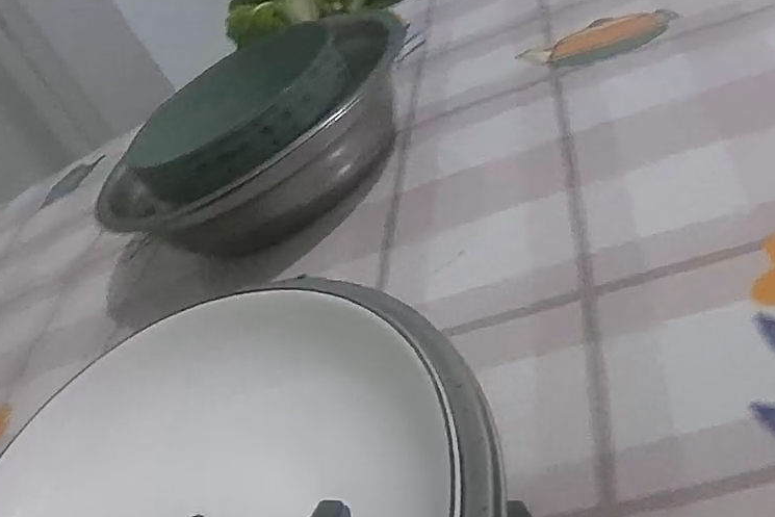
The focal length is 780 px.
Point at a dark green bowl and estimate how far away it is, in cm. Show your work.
Position in the image: (272, 89)
Endpoints: (141, 181), (335, 45)
Size in the image = sqrt((335 - 141)^2 + (181 - 45)^2) = 237 px
Actual size ≈ 10.2 cm
Distance = focal length * actual size / size in the image = 780 * 10.2 / 237 = 33.6 cm
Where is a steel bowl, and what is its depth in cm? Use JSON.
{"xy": [324, 164], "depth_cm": 31.1}
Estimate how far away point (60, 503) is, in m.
0.21
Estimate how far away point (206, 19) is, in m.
1.91
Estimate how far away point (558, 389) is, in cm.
20.7
